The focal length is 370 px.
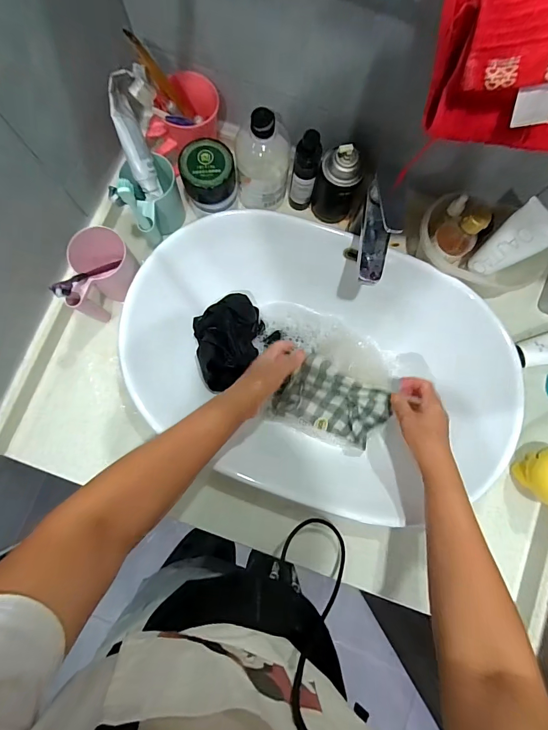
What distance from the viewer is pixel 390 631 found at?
87.5cm

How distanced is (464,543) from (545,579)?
262 millimetres

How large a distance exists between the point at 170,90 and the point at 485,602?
693 mm

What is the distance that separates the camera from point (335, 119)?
506 mm

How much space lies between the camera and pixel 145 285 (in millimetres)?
525

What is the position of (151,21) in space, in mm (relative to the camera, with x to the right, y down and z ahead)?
(-154, -432, 460)

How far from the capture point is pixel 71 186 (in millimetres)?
490

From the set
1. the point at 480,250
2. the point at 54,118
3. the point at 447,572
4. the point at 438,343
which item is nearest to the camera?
the point at 447,572

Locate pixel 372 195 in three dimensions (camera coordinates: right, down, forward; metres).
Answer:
(0.131, -0.224, 0.484)

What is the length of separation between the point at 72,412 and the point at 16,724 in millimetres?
430

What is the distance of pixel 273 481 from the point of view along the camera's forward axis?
0.537 m

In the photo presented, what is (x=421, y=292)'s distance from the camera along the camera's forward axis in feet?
1.949

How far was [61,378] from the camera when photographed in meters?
0.562

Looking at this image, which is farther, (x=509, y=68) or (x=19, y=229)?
(x=19, y=229)

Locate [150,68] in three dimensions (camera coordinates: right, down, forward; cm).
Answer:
(-15.2, -36.7, 45.2)

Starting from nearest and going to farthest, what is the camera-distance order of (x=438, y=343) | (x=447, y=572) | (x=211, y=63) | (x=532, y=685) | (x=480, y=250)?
(x=532, y=685)
(x=447, y=572)
(x=211, y=63)
(x=480, y=250)
(x=438, y=343)

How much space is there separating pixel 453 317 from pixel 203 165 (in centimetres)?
43.1

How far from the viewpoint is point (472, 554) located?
37.1 centimetres

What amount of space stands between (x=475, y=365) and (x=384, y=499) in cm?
24.5

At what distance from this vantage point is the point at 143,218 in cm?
48.3

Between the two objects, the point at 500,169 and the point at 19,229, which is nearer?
the point at 19,229

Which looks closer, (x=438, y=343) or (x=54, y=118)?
(x=54, y=118)

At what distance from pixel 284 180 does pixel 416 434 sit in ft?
1.361
